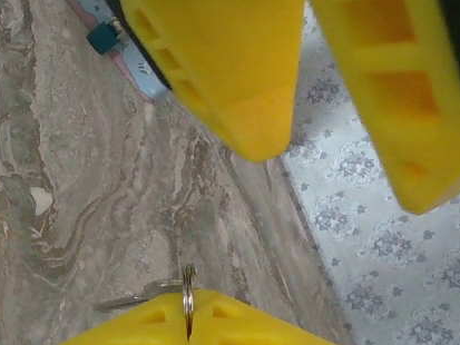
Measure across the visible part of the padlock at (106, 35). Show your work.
True size: about 2.7 cm
Edge pixels: (98, 24), (114, 47)
Size in the image = sqrt((114 - 98)^2 + (47 - 24)^2) = 28 px
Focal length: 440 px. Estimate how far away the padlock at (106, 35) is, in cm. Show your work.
Depth = focal length * true size / size in the image = 440 * 2.7 / 28 = 42.4 cm
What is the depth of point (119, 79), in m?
0.453
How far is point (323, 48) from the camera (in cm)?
63.3
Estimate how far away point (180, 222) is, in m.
0.431
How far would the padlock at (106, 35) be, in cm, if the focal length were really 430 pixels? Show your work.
Depth = focal length * true size / size in the image = 430 * 2.7 / 28 = 41.5 cm
